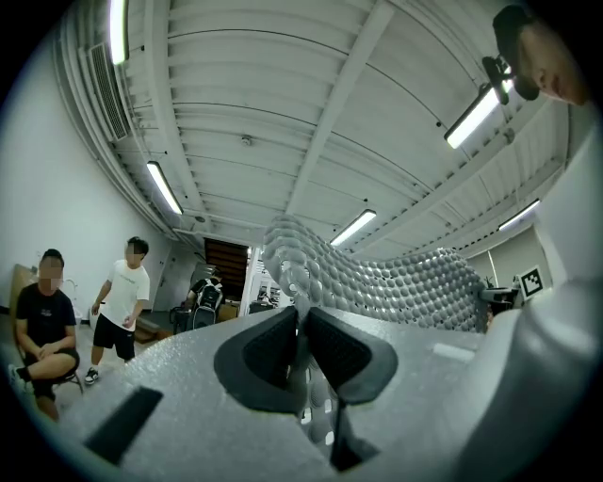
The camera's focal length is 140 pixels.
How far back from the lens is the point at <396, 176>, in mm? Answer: Somewhere near 1540 millimetres.
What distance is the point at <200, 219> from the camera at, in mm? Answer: About 2196 millimetres from the camera.
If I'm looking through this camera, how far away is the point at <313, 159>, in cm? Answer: 136.0 centimetres.
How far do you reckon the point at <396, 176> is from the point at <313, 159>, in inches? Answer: Around 43.9 inches, point to point.
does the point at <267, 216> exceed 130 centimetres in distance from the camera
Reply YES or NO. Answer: YES
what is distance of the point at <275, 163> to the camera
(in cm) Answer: About 158.0 centimetres.
